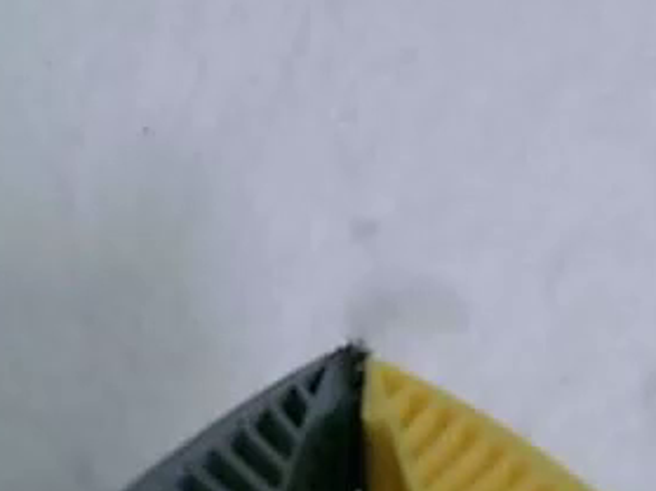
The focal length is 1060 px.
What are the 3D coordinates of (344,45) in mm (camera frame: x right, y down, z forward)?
(3, -38, 200)

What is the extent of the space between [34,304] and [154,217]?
0.025m

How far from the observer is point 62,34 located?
0.666 feet

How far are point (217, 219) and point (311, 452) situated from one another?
8.2cm

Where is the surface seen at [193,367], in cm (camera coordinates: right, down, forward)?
(-2.2, 2.0, 18.3)

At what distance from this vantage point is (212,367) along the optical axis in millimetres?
183

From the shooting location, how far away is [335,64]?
0.199 meters

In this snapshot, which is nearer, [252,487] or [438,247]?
[252,487]

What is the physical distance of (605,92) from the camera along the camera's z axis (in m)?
0.196

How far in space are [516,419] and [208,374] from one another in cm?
5.2

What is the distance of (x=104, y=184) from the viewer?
0.634ft

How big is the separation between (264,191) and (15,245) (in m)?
0.044

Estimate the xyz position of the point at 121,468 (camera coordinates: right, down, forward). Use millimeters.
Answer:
(-33, 36, 179)

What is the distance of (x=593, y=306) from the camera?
0.184 metres

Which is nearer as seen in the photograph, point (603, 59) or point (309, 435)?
point (309, 435)

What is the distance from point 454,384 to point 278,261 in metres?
0.037

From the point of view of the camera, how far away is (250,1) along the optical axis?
0.669ft

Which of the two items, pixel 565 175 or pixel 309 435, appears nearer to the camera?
pixel 309 435

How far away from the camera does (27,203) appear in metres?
0.193

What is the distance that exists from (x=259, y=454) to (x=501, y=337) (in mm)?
79

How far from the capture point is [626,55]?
198 millimetres
